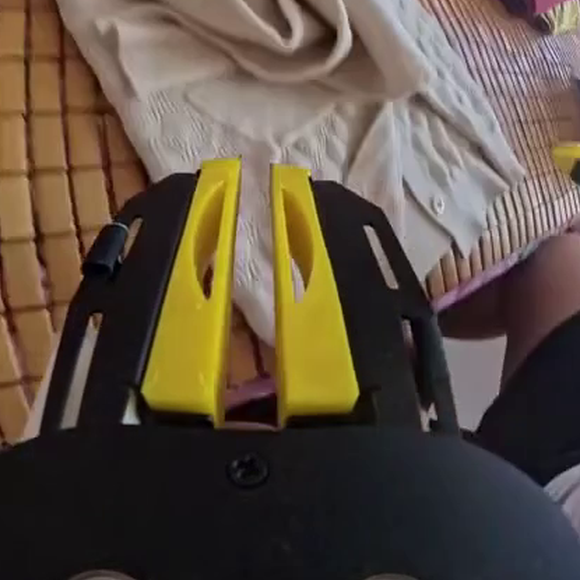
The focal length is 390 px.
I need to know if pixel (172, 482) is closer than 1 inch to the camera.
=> Nope.
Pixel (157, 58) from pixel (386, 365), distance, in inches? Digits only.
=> 10.2
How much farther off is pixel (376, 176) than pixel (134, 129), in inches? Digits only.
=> 3.8
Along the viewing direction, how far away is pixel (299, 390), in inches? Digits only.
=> 2.8
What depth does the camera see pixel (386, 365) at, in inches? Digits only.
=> 3.0
